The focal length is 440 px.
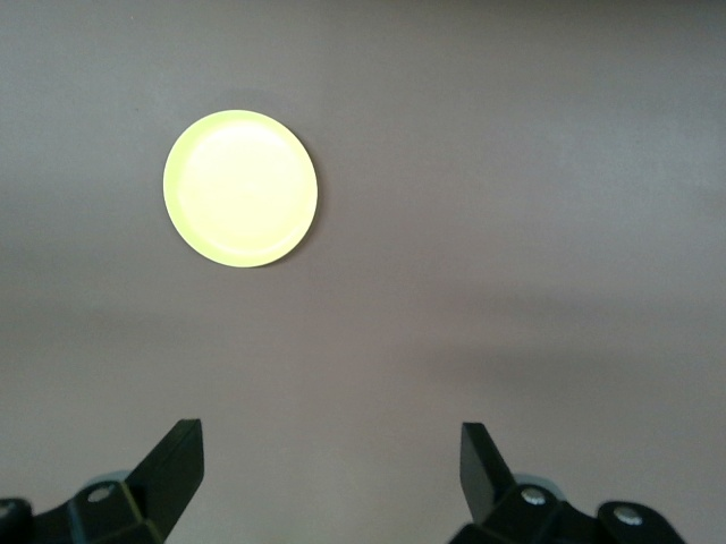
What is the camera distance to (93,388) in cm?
59.3

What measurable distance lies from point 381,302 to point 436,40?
0.32 m

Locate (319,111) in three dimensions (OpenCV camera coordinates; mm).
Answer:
(-56, -194, 522)

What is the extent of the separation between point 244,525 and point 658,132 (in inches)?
29.90

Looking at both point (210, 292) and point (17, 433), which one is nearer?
point (210, 292)

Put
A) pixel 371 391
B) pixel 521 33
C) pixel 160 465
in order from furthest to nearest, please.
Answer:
pixel 371 391, pixel 521 33, pixel 160 465

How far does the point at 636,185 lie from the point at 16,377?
0.85m

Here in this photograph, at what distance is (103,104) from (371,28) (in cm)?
33.2

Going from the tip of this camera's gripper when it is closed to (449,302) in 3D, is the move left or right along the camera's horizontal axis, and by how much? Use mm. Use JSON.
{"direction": "right", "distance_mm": 118}

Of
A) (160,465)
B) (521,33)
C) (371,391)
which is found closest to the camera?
(160,465)

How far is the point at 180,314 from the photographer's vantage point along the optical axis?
1.876 feet

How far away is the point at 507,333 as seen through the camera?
571mm

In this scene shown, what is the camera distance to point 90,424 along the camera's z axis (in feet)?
1.98

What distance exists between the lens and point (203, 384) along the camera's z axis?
590 mm

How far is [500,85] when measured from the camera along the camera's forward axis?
515mm

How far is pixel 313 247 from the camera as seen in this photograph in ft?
1.81

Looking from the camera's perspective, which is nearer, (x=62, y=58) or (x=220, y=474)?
(x=62, y=58)

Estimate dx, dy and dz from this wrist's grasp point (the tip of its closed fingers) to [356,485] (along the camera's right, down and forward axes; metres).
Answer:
(-0.002, 0.239, 0.452)

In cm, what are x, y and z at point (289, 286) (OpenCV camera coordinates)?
(-9.7, 1.6, 56.3)

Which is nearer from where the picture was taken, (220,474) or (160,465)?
(160,465)

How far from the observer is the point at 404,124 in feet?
1.72

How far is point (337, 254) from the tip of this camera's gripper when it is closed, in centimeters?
40.0

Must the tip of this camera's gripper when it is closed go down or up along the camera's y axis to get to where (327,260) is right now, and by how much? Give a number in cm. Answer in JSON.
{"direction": "up", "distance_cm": 7.7}

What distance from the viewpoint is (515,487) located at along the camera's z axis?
0.11 metres

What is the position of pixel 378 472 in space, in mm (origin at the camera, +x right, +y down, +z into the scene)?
(17, 278, 612)

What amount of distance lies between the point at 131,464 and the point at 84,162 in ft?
1.36

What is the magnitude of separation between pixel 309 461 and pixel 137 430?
24.2cm
